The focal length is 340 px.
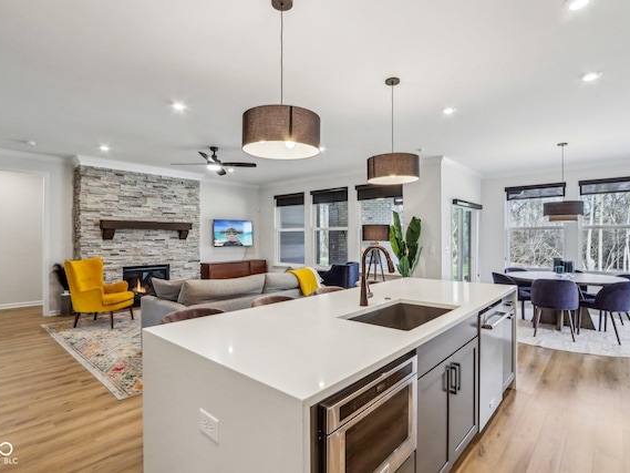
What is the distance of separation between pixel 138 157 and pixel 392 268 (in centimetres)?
533

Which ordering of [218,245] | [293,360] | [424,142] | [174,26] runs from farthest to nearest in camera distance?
[218,245]
[424,142]
[174,26]
[293,360]

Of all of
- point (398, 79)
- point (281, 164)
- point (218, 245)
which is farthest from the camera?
point (218, 245)

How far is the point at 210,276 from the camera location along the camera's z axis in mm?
7487

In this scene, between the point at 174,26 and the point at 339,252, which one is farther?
the point at 339,252

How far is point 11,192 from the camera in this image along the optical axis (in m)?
6.84

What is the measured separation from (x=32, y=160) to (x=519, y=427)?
24.1ft

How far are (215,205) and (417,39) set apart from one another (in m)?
6.64

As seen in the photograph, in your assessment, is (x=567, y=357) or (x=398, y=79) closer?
(x=398, y=79)

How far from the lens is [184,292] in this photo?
11.2 ft

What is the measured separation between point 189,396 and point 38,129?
4727 mm

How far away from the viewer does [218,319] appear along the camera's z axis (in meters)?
1.89

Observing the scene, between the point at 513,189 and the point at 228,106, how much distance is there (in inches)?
234

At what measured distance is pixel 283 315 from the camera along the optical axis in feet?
6.59

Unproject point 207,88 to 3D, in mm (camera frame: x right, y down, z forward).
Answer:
(-980, -1356, 3160)

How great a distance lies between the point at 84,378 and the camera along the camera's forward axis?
327cm

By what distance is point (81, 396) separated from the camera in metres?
2.91

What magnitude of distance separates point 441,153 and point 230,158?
11.5ft

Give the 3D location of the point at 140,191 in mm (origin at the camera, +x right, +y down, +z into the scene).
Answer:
(-3297, -858, 6548)

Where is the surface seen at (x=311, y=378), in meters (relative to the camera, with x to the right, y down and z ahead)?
(-0.01, 0.44, 1.08)

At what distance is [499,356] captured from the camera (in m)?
2.54

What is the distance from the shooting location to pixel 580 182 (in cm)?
620

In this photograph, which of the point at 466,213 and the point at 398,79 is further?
the point at 466,213
